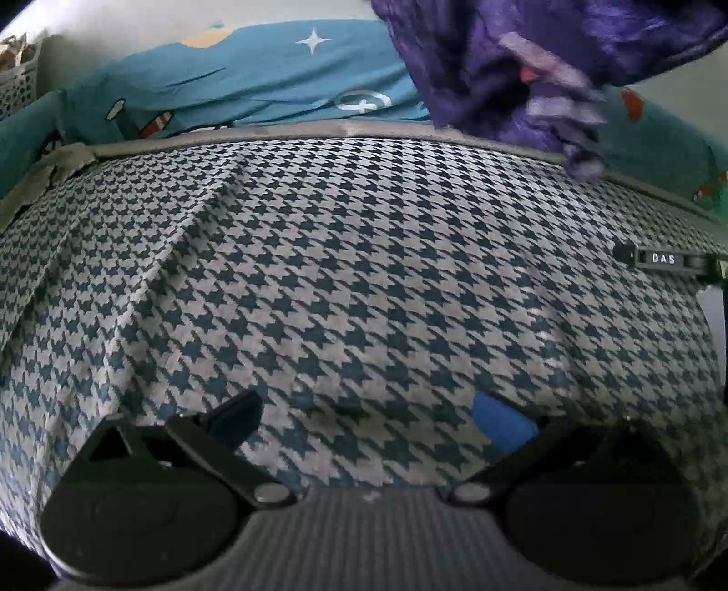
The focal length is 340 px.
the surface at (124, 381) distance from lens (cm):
15.5
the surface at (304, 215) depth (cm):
28.1
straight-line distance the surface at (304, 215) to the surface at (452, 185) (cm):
15.4
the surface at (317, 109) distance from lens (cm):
40.9
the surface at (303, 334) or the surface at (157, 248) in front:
surface at (303, 334)
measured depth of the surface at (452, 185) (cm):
32.4
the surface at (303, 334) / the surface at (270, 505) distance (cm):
14.5
